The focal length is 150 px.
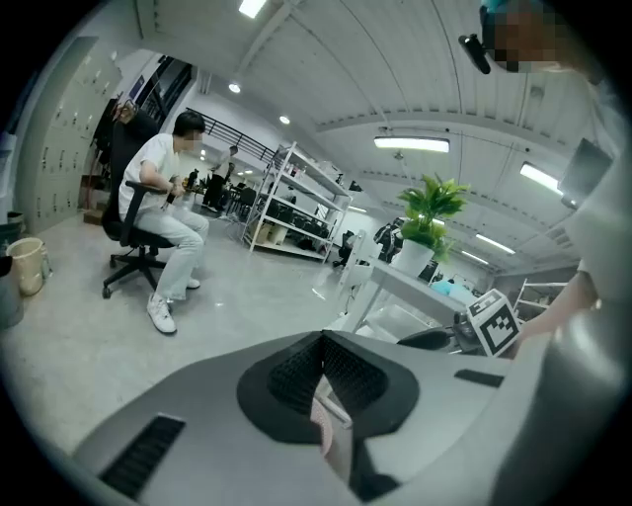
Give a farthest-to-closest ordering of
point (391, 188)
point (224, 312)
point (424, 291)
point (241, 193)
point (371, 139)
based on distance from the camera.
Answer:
point (391, 188), point (241, 193), point (371, 139), point (224, 312), point (424, 291)

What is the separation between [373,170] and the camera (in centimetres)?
365.2

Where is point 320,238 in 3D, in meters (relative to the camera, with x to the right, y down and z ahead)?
(0.030, -0.425, 3.497)

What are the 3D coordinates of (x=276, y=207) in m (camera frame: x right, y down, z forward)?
(-0.799, -0.919, 2.619)

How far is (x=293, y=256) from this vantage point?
338.1cm

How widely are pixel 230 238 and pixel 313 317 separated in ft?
7.393

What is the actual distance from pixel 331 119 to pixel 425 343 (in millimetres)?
3551

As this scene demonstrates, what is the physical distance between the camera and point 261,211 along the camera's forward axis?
2.525m

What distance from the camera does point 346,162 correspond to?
3.617 meters

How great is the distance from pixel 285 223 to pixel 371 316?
247.7 cm

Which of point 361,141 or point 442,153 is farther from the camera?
point 361,141

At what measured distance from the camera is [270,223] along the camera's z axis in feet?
8.496

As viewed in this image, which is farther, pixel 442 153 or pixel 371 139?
pixel 371 139

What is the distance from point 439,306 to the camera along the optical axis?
30.9cm

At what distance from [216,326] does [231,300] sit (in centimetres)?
32.1

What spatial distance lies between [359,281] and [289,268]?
186.4 centimetres

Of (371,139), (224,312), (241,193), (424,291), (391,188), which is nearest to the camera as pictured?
(424,291)

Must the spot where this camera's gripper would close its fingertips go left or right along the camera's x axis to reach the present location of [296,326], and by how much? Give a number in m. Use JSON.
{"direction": "left", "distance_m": 0.196}

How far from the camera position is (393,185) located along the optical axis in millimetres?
3797

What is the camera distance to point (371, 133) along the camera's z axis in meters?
2.268

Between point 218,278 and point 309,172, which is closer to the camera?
point 218,278

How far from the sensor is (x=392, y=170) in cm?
320.8

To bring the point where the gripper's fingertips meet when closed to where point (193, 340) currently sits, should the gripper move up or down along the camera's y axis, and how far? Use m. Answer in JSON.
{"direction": "down", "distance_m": 0.414}

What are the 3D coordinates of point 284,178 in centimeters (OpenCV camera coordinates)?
(-61.7, -140.9, 245.9)

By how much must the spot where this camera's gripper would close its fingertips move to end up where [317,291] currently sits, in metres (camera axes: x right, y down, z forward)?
(-0.032, 0.437, 1.964)

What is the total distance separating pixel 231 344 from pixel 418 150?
365.4 cm

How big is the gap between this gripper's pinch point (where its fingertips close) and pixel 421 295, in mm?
362
